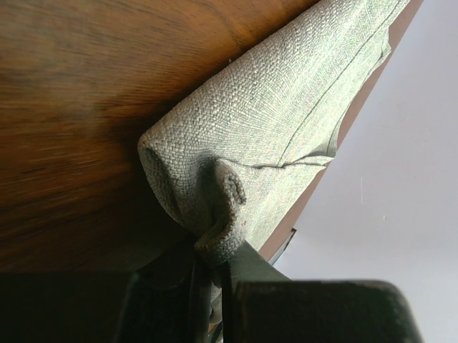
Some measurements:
For the fingertips to be even with the cloth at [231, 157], the arm must advance 1.1 cm.
